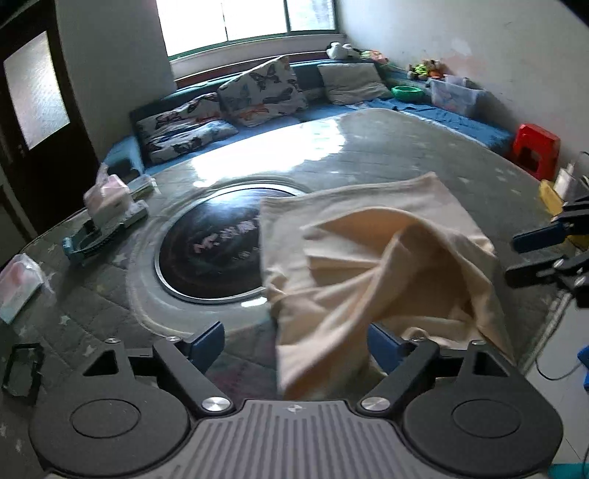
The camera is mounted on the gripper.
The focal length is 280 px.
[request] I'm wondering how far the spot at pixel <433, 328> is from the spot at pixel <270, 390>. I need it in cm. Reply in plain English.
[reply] The actual distance between the spot at pixel <270, 390> and the spot at pixel <433, 328> is close to 15.0 centimeters.
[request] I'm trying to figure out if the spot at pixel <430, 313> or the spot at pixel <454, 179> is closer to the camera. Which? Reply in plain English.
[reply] The spot at pixel <430, 313> and the spot at pixel <454, 179> differ in depth, and the closer of them is the spot at pixel <430, 313>.
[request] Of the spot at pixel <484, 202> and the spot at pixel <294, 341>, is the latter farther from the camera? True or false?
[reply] False
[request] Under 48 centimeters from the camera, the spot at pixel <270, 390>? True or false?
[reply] True
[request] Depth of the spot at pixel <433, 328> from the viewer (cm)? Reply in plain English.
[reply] Along the camera's viewing axis, the spot at pixel <433, 328> is 21.2 centimeters out.
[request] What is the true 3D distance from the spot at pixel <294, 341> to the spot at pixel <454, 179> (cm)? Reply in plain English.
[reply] The segment joining the spot at pixel <294, 341> and the spot at pixel <454, 179> has a length of 40.2 centimeters.
